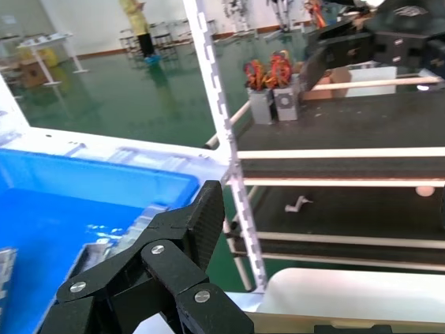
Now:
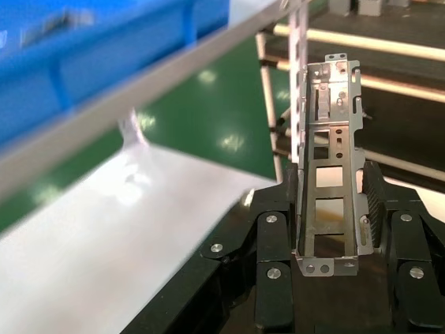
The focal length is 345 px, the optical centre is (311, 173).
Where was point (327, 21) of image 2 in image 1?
[256, 134]
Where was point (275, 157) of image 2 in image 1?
[236, 258]
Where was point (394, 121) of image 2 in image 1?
[332, 200]
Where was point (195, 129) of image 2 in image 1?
hidden
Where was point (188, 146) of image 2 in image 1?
hidden
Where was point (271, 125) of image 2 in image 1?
[226, 230]
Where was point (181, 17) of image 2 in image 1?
hidden
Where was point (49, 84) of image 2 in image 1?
hidden
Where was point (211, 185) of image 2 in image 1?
hidden
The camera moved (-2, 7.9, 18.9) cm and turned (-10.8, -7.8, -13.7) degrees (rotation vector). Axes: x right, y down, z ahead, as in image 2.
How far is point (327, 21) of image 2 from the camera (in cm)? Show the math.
In image 1: (256, 134)
Lens distortion: small
With the camera's turn undone = (256, 134) rotated by (10.8, 7.8, 13.7) degrees = (321, 60)
Shift in y = 60 − 21 = 39 px
Pixels from centre = 60 − 173 = -113 px
Depth = (focal length × move down − pixels from centre × move ahead) / shift = (345 × 7.9 − (-113) × 18.9) / 39 = (2725.5 − (-2135.7)) / 39 = 4861.2 / 39 = 124.6 cm
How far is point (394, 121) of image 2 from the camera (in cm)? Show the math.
In image 1: (332, 200)
Lens distortion: small
With the camera's turn undone = (332, 200) rotated by (10.8, 7.8, 13.7) degrees = (380, 145)
Shift in y = 145 − 121 = 24 px
Pixels from centre = 145 − 173 = -28 px
Depth = (focal length × move down − pixels from centre × move ahead) / shift = (345 × 7.9 − (-28) × 18.9) / 24 = (2725.5 − (-529.2)) / 24 = 3254.7 / 24 = 135.6 cm
